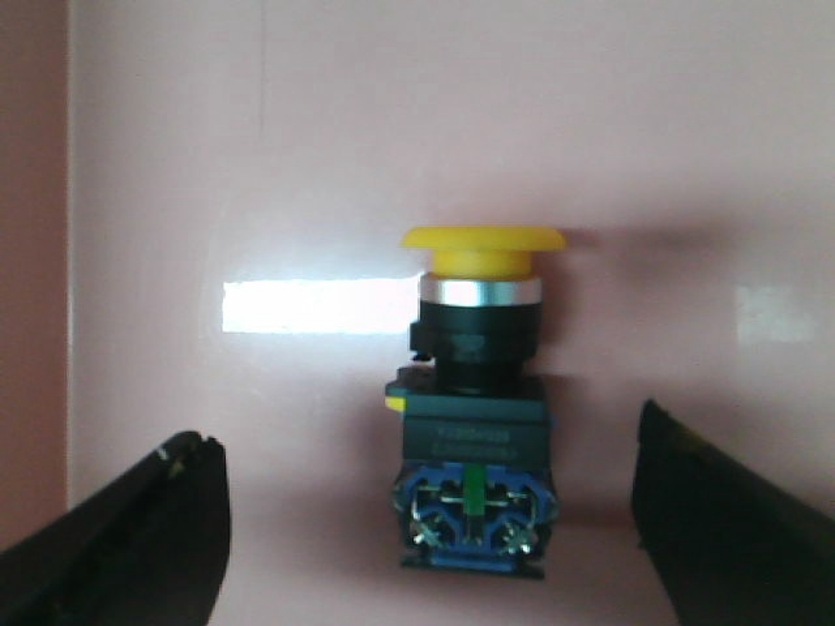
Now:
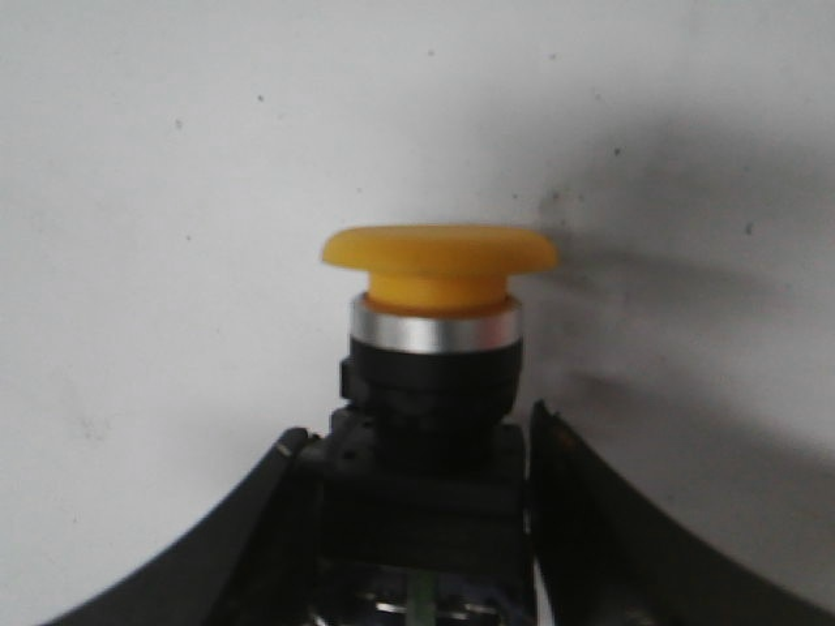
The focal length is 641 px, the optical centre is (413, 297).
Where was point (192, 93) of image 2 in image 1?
out of view
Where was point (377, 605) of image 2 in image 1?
moved
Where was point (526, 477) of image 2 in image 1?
on the gripper
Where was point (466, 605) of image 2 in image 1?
moved
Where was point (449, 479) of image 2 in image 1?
moved
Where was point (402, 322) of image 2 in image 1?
moved
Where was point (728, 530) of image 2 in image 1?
out of view
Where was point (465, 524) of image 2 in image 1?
moved
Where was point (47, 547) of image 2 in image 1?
out of view
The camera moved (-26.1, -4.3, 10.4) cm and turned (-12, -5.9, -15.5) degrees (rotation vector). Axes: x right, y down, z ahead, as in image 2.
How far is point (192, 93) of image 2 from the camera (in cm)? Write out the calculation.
Match in image 1: out of view, so can't triangulate
Estimated depth ≈ 15.0 cm
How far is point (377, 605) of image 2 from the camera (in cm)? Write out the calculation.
Match in image 1: it moved, so can't triangulate
Estimated depth ≈ 10.0 cm
